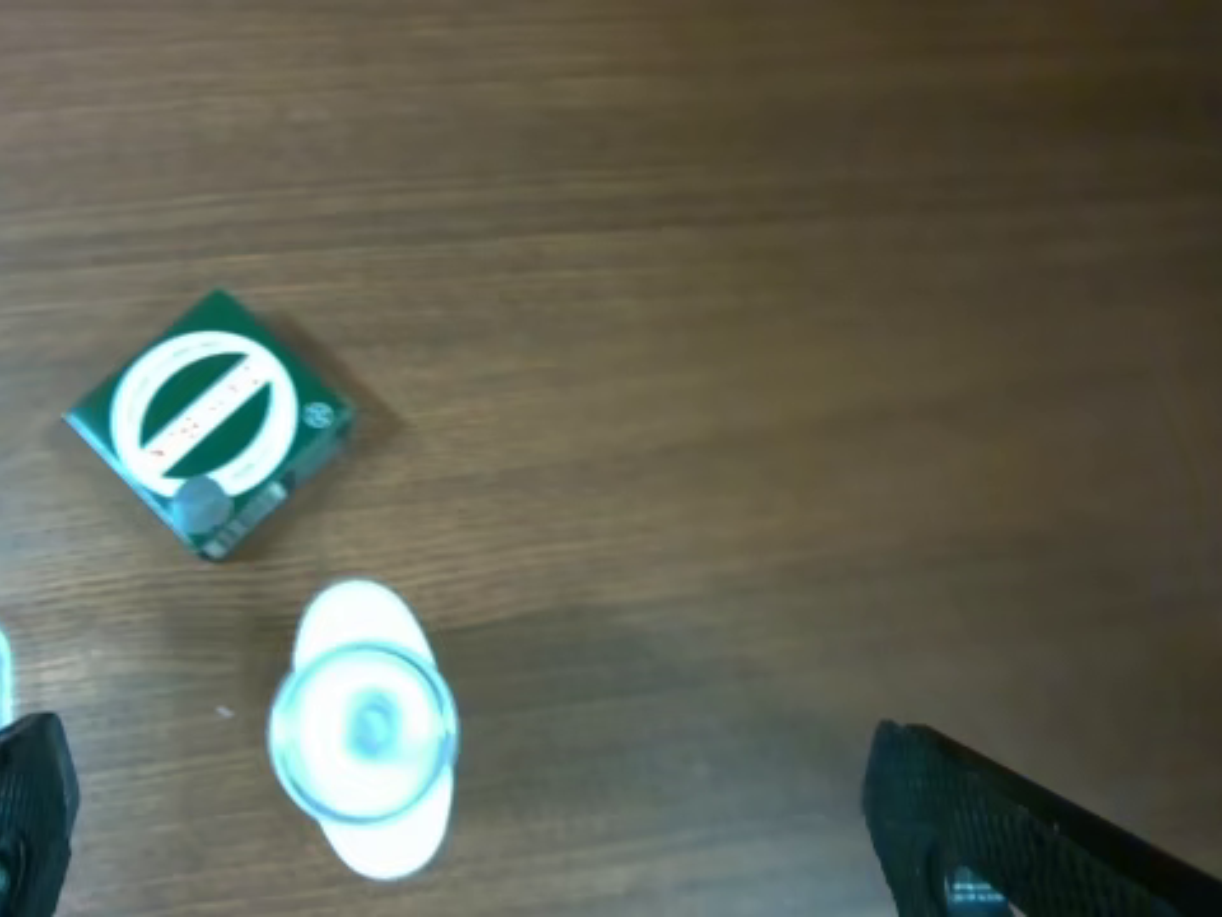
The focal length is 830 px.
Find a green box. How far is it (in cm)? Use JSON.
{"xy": [212, 421], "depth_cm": 25.7}
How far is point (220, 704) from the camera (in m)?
0.258
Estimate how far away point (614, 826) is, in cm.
26.1
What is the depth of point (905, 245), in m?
0.336
